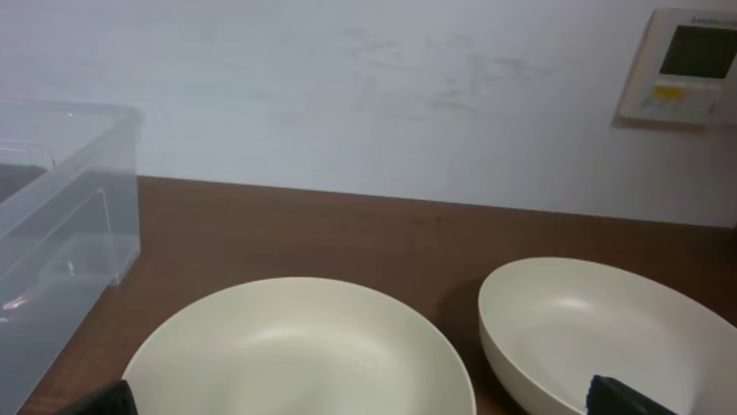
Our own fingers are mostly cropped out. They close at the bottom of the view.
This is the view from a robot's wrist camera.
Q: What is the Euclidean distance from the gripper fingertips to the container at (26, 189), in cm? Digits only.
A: 24.6
